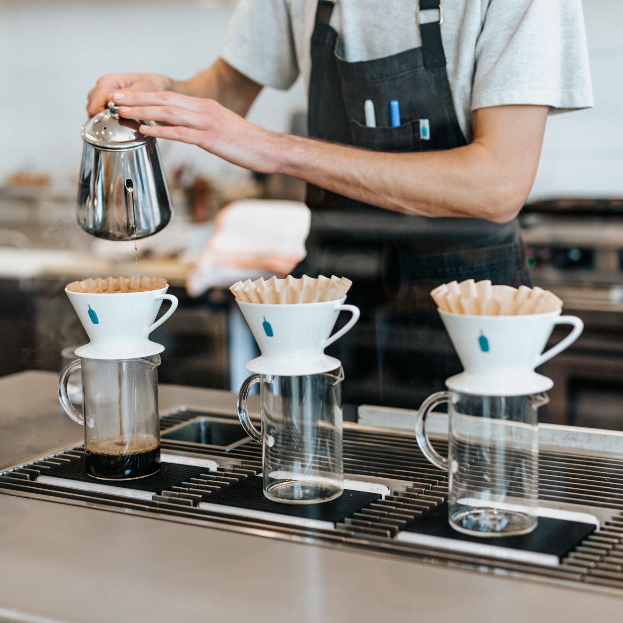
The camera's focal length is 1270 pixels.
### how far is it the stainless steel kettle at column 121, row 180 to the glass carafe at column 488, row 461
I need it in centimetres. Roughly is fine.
66 cm

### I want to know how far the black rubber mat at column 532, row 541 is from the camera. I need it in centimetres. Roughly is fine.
116 cm

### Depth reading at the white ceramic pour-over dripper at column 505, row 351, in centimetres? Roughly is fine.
115 cm

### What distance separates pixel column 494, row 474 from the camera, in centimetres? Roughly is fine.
119 cm

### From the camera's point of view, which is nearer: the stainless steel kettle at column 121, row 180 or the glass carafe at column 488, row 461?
the glass carafe

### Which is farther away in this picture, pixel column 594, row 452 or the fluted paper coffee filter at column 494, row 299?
pixel column 594, row 452

